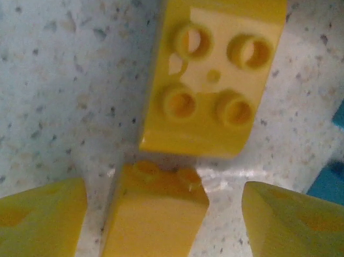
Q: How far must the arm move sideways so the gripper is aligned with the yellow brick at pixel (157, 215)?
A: Left 0.2 centimeters.
